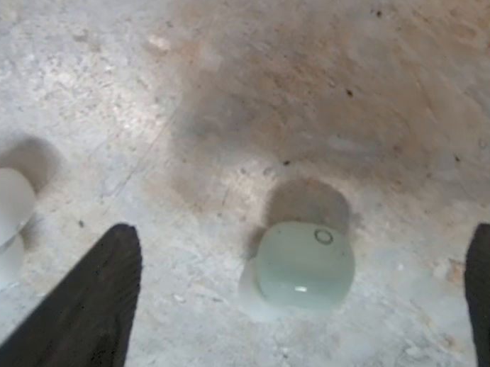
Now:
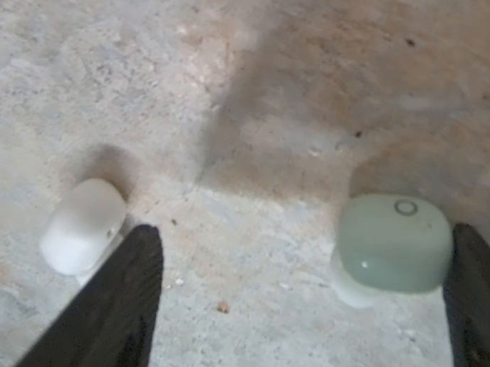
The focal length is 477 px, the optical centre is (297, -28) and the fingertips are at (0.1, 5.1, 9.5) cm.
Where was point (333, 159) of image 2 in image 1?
[258, 182]
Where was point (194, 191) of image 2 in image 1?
[113, 195]
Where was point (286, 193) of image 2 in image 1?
[206, 207]
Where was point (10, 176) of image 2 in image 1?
out of view
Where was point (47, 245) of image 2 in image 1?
out of view
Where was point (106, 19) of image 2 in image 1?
[74, 13]
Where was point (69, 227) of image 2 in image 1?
out of view
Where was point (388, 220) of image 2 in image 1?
[308, 246]
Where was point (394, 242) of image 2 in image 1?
[314, 266]
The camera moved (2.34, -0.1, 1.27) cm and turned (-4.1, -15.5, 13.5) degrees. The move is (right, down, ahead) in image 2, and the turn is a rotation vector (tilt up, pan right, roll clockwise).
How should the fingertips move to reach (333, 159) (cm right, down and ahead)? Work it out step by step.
Match in image 1: (258, 182)
Lens distortion: small
With the camera's turn undone = (258, 182) rotated by (4.1, 15.5, -13.5) degrees = (433, 136)
Disparity in x = 433 - 333 = 100 px
Pixels from centre = 433 - 297 = 136 px
Depth = (focal length * move right - pixels from centre * move ahead) / disparity = (477 * 2.34 - 136 * 1.27) / 100 = (1116.18 - 172.72) / 100 = 943.46 / 100 = 9.4 cm
Right of the camera: about 0.7 cm
Down from the camera: about 3.4 cm
Offset = (right, down, depth) - fingertips = (0.7, 3.4, 9.4) - (0.1, 5.1, 9.5) = (0.6, -1.7, -0.1) cm
Would closing now pinch that exact spot? maybe
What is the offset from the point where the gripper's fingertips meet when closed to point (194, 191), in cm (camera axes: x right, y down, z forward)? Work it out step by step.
Match in image 1: (113, 195)
Lens distortion: small
With the camera's turn undone = (113, 195) rotated by (4.1, 15.5, -13.5) degrees = (300, 164)
Disparity in x = 300 - 194 = 106 px
Pixels from centre = 300 - 297 = 3 px
Depth = (focal length * move right - pixels from centre * move ahead) / disparity = (477 * 2.34 - 3 * 1.27) / 106 = (1116.18 - 3.81) / 106 = 1112.37 / 106 = 10.5 cm
Right of the camera: about -2.3 cm
Down from the camera: about 4.5 cm
Offset = (right, down, depth) - fingertips = (-2.3, 4.5, 10.5) - (0.1, 5.1, 9.5) = (-2.4, -0.6, 1.0) cm
Would closing now pinch that exact spot? maybe
